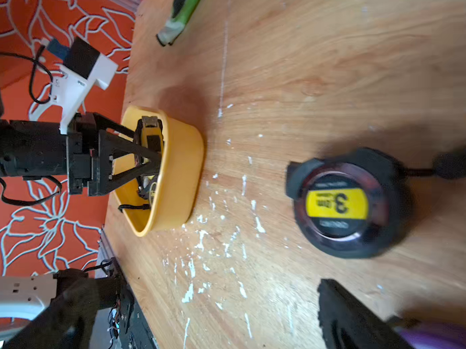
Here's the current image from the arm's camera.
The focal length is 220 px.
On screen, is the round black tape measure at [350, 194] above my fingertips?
yes
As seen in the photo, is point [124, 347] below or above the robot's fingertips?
below
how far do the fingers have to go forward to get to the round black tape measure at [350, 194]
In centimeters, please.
4.2 cm
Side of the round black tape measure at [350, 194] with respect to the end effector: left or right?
right
